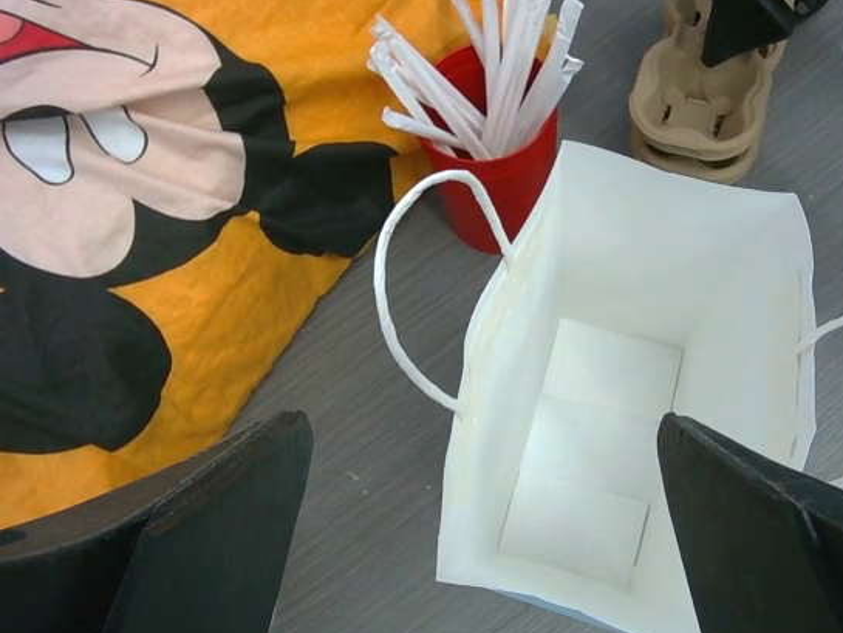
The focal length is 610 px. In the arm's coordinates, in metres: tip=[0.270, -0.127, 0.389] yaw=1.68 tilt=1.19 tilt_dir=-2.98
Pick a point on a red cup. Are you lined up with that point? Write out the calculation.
Red cup: pixel (514, 180)
Spot straight below the gripper: (543, 506)
Gap right in the image: about -0.011 m
Gap up in the image: about 0.232 m
Image right, in the arm's axes = (cos(yaw), sin(yaw)) = (cos(1.68), sin(1.68)) = (-0.109, 0.994)
Image up, in the arm's axes = (-sin(yaw), cos(yaw)) = (-0.994, -0.109)
Move = gap right * image right + gap up * image up = -0.011 * (-0.109, 0.994) + 0.232 * (-0.994, -0.109) = (-0.229, -0.036) m
New position = tip + move = (0.270, -0.127) + (-0.229, -0.036) = (0.041, -0.163) m
Length of the move = sqrt((-0.229)^2 + (-0.036)^2) = 0.232 m
Lined up (within 0.02 m)? 0.232 >= 0.02, so no
